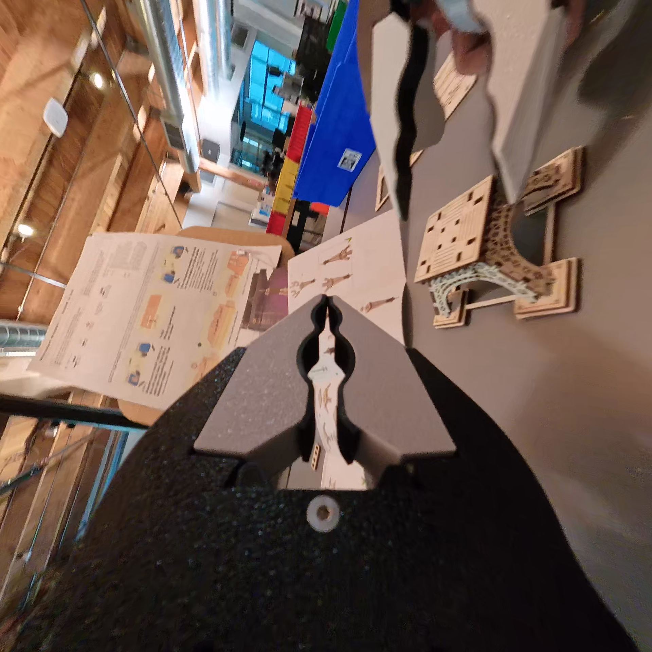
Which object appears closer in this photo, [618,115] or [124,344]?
[618,115]

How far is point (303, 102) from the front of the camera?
4.112 meters

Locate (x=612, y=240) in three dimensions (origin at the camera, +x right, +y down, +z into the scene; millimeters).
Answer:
(117, -35, 112)

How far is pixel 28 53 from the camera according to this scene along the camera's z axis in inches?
101.19

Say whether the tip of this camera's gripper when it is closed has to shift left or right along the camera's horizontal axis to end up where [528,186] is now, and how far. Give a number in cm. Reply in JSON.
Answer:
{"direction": "right", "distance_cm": 11.1}

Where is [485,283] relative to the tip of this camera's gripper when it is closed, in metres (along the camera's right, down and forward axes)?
(0.098, -0.012, 0.016)

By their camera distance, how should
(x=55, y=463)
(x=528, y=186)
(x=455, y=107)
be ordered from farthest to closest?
(x=55, y=463)
(x=455, y=107)
(x=528, y=186)

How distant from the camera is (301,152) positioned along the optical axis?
1.944m

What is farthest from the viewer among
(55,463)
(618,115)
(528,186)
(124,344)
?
(55,463)

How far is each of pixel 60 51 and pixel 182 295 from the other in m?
4.136

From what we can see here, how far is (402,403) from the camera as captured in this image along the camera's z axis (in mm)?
76

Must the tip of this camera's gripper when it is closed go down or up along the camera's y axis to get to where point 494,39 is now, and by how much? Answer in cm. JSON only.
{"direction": "up", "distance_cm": 10.3}

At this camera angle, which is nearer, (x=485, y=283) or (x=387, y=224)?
(x=485, y=283)

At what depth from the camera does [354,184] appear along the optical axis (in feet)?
1.740

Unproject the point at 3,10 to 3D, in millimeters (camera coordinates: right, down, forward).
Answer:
(-2777, -2716, 2354)

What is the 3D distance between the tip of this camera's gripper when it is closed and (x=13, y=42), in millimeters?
4522

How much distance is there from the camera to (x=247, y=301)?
1.422ft

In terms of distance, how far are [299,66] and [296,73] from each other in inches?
6.01

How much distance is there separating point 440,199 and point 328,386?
0.715ft

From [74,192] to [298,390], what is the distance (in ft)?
17.010

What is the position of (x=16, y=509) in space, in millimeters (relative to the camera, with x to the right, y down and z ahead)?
(-4654, 2765, 4113)

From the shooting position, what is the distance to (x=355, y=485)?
25.2 cm

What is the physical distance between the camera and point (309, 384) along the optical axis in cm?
8.3

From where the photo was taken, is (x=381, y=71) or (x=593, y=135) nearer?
(x=593, y=135)

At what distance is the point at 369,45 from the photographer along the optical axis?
0.507 ft

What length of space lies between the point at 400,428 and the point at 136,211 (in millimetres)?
6305

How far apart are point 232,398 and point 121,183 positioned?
249.34 inches
